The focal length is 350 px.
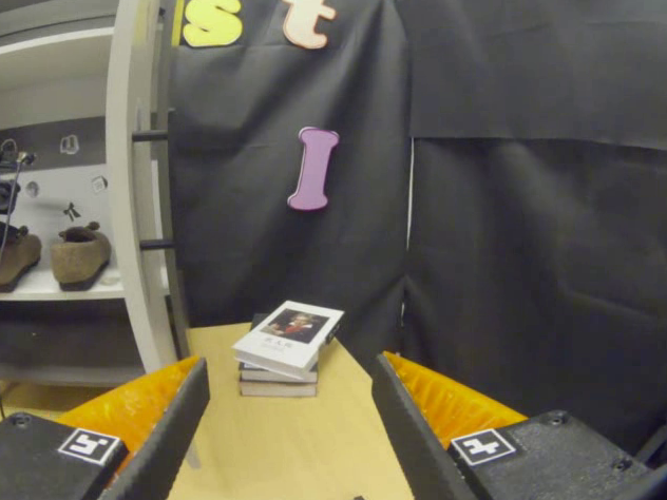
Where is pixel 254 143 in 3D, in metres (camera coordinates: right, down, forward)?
(-0.242, -0.378, 0.994)

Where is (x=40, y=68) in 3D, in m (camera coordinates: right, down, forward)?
(-0.535, -0.385, 0.356)

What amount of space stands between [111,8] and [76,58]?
8.09 inches

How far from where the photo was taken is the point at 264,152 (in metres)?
1.011

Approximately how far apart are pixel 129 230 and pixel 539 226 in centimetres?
86.7

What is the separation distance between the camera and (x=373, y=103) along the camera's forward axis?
1.056m

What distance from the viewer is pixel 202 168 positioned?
944 mm

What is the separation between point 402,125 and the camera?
42.63 inches

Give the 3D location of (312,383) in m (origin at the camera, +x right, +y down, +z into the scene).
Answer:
(-0.037, 0.333, 0.691)

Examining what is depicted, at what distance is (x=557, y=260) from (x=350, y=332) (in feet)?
2.773

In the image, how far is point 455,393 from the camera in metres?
0.110

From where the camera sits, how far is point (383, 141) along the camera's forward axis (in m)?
1.096

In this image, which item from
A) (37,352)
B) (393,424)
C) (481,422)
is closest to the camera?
(481,422)

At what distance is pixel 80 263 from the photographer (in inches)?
16.21

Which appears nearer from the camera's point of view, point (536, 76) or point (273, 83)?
point (536, 76)

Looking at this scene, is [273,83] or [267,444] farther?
[273,83]

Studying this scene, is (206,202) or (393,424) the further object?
(206,202)

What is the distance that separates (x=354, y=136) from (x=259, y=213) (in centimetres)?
43.7

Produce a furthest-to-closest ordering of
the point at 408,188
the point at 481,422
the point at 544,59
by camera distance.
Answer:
the point at 408,188
the point at 544,59
the point at 481,422

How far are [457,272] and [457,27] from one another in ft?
2.905

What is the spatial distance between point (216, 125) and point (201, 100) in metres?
0.104

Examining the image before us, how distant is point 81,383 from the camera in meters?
0.426

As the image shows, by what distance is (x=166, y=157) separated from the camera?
410mm
